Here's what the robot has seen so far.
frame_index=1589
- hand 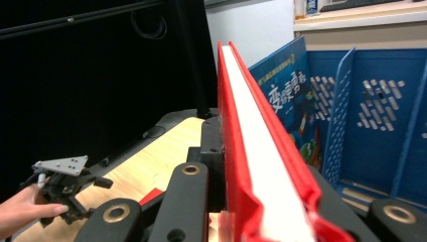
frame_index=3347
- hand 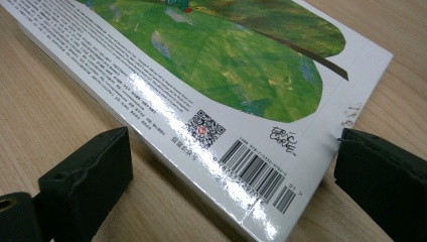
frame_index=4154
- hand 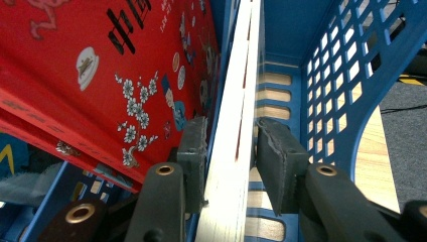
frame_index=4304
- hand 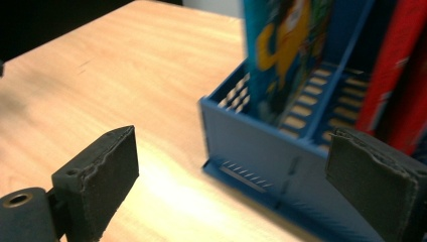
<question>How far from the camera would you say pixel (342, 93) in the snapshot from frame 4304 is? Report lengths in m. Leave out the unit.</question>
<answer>0.302</answer>
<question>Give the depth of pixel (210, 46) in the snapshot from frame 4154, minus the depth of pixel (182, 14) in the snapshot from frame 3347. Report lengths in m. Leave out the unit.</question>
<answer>0.101</answer>
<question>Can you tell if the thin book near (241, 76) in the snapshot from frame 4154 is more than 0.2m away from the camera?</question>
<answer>no</answer>
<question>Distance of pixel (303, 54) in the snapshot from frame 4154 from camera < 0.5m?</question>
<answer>yes</answer>
